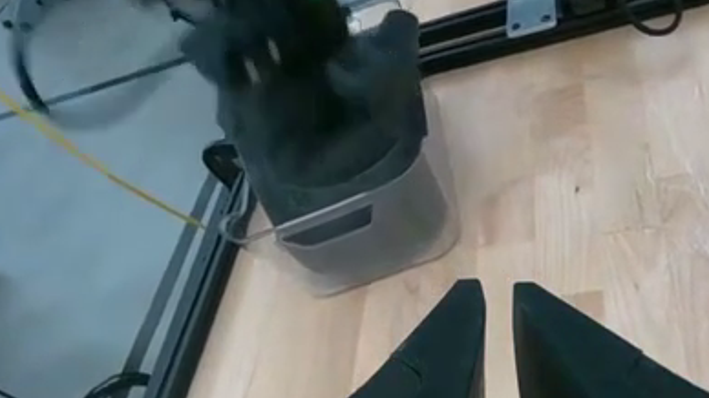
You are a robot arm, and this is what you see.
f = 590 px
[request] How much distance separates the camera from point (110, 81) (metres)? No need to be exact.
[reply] 3.59 m.
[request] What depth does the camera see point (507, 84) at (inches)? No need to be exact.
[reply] 23 in.
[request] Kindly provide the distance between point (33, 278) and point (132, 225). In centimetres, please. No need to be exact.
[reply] 49 cm.
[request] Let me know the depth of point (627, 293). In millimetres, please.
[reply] 386 mm.
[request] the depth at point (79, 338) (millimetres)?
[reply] 2206 mm.
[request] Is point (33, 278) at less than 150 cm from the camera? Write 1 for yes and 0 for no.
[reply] 0
